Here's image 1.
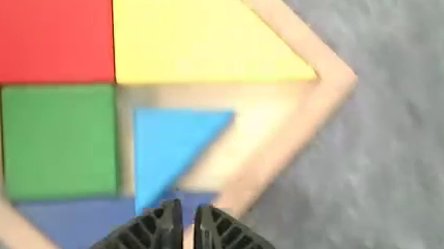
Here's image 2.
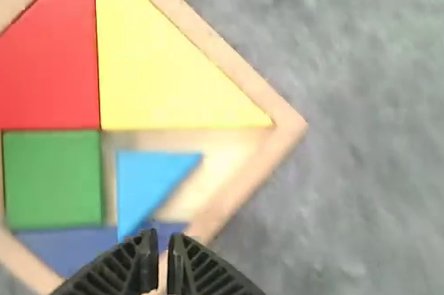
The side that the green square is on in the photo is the left.
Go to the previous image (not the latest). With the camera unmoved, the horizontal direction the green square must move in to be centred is right.
